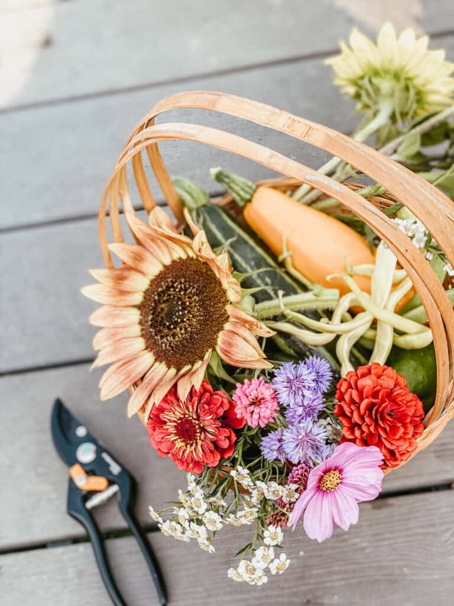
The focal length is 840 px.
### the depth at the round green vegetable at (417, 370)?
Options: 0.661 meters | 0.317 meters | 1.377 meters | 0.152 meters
0.661 meters

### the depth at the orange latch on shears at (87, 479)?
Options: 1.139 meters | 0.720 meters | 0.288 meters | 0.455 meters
0.720 meters

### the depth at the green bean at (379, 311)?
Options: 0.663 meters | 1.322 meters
0.663 meters

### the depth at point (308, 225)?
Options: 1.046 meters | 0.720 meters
0.720 meters

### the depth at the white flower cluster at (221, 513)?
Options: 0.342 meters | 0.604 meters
0.604 meters

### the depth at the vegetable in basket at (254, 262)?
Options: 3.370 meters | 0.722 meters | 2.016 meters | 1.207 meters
0.722 meters

